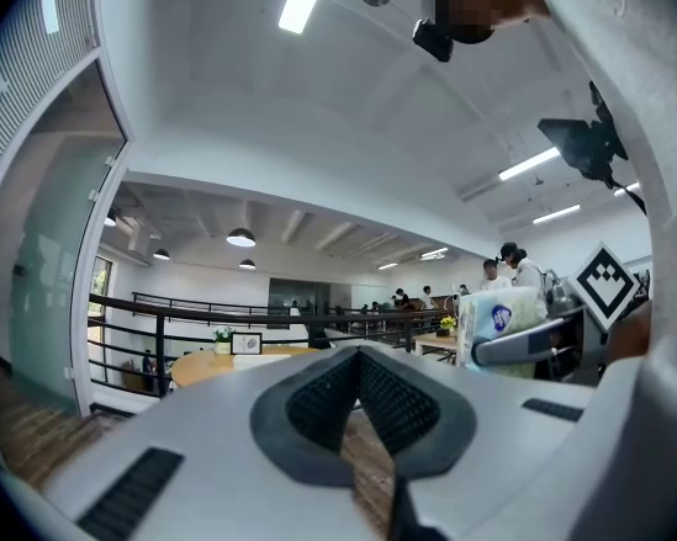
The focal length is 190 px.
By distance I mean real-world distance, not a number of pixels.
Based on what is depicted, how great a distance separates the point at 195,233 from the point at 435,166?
7041mm

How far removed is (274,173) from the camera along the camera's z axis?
1720 millimetres

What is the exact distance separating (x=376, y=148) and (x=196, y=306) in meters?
6.425

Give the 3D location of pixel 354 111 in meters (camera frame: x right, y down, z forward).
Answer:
(0.189, -2.267, 2.118)

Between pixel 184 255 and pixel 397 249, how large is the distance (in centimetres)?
697.0

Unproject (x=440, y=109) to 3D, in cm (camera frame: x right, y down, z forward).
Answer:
(140.4, -227.0, 183.3)

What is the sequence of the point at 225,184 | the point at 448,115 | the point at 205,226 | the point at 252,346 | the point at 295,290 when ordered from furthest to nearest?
the point at 295,290
the point at 205,226
the point at 448,115
the point at 225,184
the point at 252,346

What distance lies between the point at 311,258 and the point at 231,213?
314.5 centimetres

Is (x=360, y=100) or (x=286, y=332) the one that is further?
(x=286, y=332)

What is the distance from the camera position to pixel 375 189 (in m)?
2.279

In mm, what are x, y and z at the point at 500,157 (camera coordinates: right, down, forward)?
(2897, -2032, 2289)

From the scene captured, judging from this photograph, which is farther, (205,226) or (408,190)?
(205,226)

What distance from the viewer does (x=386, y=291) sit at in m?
6.615

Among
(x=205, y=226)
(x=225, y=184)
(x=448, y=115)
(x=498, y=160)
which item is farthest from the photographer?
(x=205, y=226)

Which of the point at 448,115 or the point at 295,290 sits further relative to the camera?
the point at 295,290

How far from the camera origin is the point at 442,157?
264.6 cm

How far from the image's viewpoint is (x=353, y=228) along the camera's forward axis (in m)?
5.262

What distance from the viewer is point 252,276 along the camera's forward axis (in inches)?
236.61

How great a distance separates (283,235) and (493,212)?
6316 mm

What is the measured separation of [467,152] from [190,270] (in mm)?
7752

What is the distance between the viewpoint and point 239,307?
5.735 meters

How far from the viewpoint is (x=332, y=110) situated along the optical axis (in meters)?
2.135

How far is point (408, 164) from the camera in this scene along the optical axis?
9.010ft
